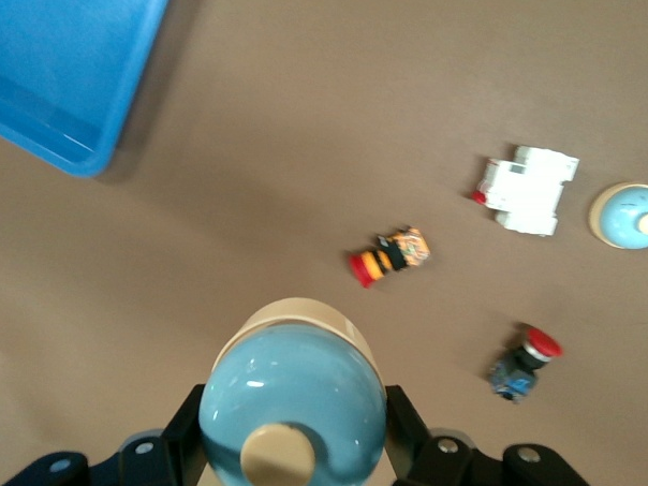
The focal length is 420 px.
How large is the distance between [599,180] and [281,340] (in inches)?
15.94

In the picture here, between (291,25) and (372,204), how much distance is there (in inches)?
7.49

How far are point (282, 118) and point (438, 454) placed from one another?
37.1cm

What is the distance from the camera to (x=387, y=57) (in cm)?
39.4

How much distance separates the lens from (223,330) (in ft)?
1.626

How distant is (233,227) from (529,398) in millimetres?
390

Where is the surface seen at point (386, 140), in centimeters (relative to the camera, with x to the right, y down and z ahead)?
(6.2, -10.3, 41.5)

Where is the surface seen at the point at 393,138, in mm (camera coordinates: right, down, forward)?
(69, -103, 414)

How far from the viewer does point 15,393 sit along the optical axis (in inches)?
22.11

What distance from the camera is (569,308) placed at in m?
0.438

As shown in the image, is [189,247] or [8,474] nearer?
[189,247]

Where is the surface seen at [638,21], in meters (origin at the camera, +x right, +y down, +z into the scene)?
(0.276, -0.194, 0.363)

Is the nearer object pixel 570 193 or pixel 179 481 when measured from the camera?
pixel 179 481

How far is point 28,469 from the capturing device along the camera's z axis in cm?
10.2

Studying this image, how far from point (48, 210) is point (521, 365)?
55.6 cm

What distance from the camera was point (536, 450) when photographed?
105 millimetres

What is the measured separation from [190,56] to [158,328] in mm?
313

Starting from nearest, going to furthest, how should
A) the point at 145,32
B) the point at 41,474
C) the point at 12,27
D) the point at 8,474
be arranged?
the point at 41,474, the point at 145,32, the point at 12,27, the point at 8,474

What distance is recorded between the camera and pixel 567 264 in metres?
0.426

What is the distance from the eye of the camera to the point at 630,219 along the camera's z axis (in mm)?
375

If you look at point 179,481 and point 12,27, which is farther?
point 12,27

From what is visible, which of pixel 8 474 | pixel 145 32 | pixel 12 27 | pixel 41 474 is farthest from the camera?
pixel 8 474

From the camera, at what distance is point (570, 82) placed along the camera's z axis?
15.02 inches
